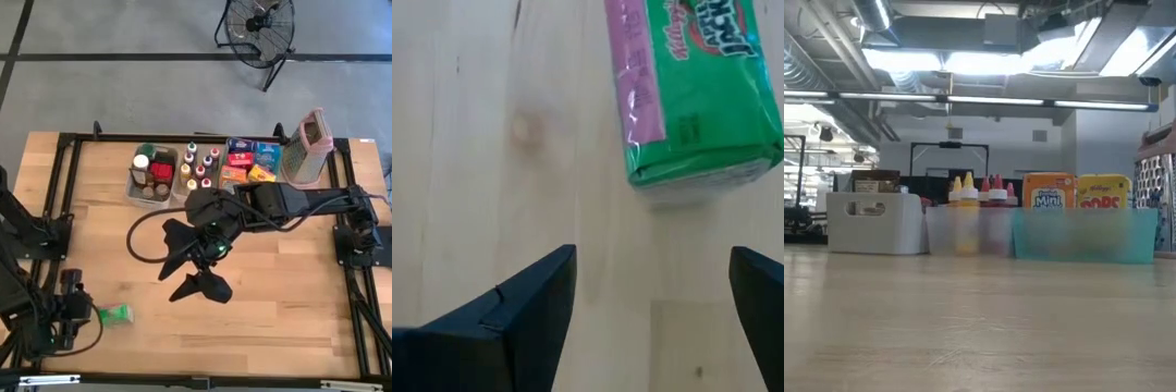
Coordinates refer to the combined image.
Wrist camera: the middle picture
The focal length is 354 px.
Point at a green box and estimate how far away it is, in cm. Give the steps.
Location: (697, 80)
Opposite edges: (617, 105), (771, 85)
Span in the image = √((771 - 617)² + (105 - 85)²) = 155 px
Physical span ≈ 3.9 cm
Depth = focal length · physical span / span in the image = 354 · 3.9 / 155 = 8.9 cm
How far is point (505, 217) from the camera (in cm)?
21.5
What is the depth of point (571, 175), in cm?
21.5
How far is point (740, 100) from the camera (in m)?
0.09
